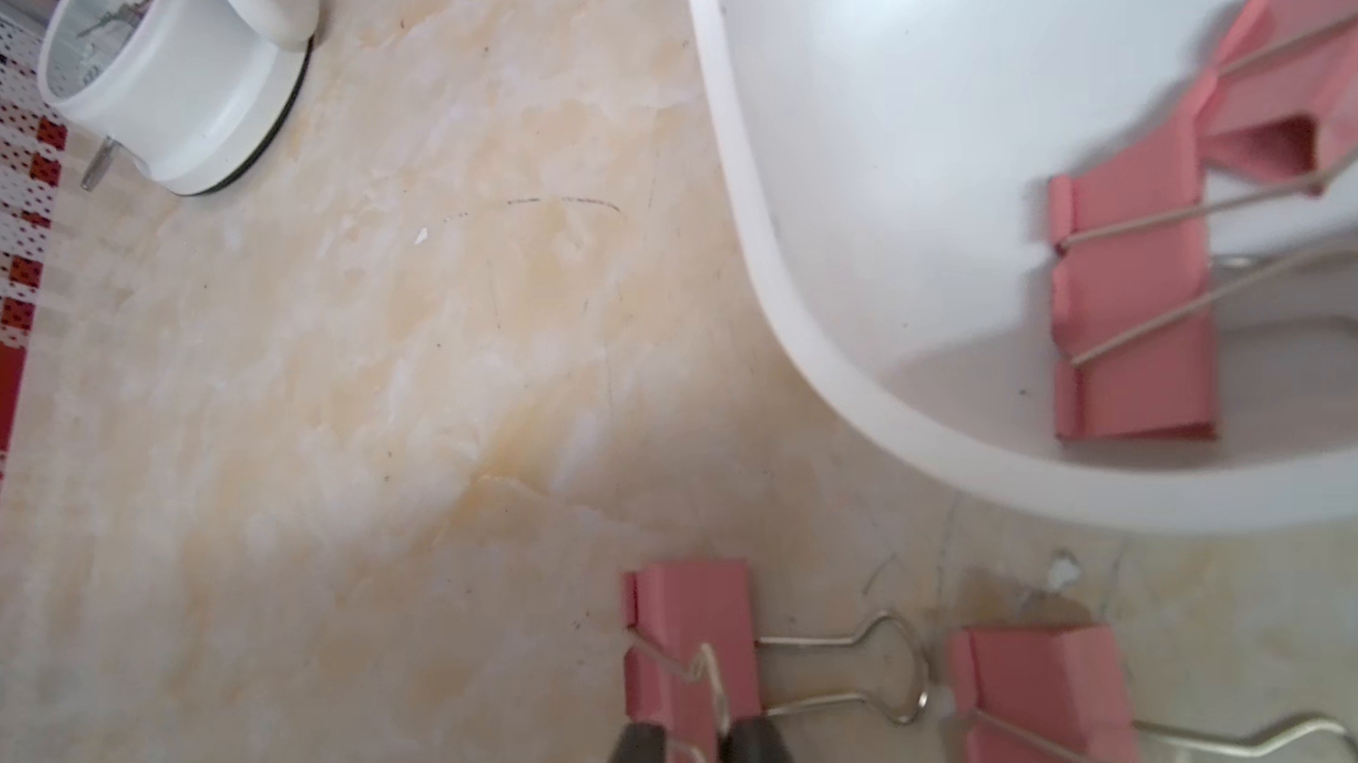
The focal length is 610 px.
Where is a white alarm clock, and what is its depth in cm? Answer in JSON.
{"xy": [174, 49], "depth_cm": 24.9}
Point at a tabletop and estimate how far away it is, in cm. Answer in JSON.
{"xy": [375, 344], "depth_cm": 22.5}
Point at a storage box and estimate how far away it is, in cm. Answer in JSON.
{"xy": [752, 154], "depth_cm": 9.4}
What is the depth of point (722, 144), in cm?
9.7
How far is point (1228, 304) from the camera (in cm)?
11.6
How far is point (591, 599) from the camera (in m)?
0.16
